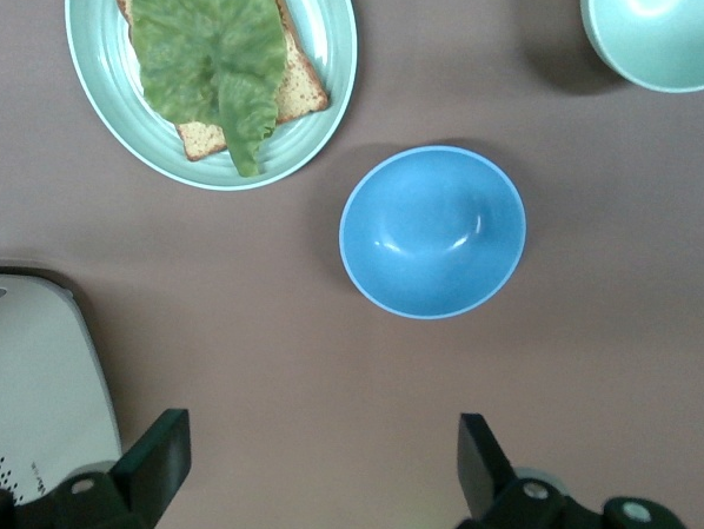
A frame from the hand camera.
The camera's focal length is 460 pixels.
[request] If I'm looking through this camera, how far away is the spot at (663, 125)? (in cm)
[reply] 34.7 cm
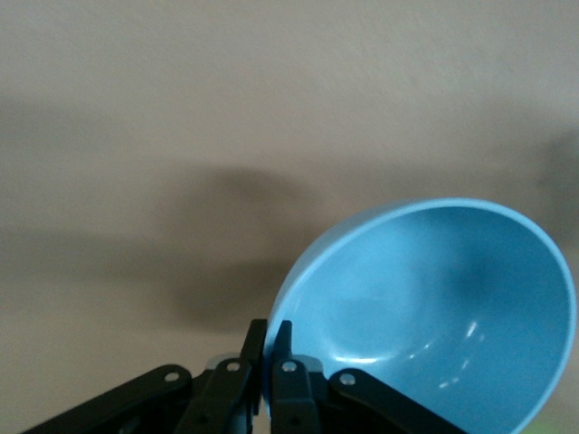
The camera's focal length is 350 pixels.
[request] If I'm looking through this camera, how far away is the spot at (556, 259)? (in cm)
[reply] 14.2 cm
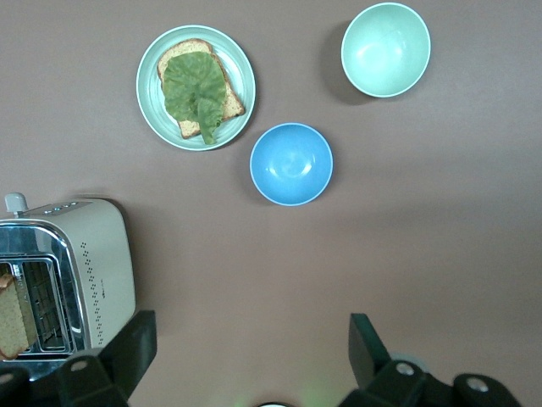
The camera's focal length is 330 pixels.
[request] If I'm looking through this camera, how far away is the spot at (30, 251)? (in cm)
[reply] 44.1 cm
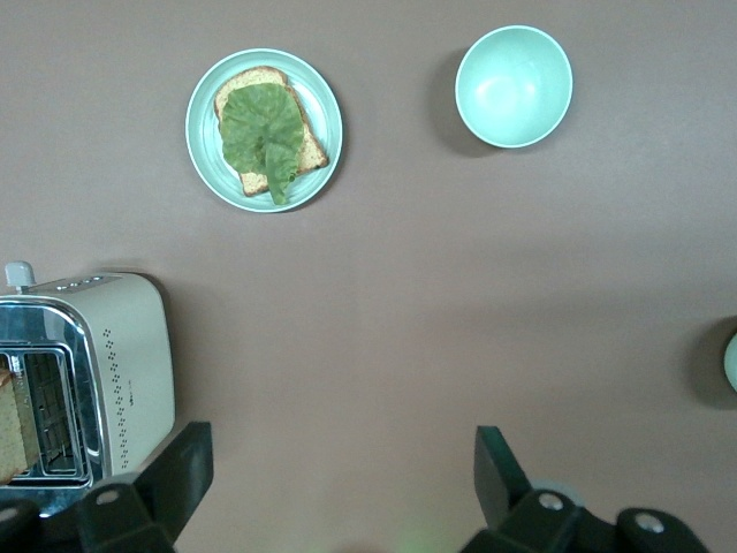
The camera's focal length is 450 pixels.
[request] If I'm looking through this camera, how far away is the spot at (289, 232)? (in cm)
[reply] 60.4 cm
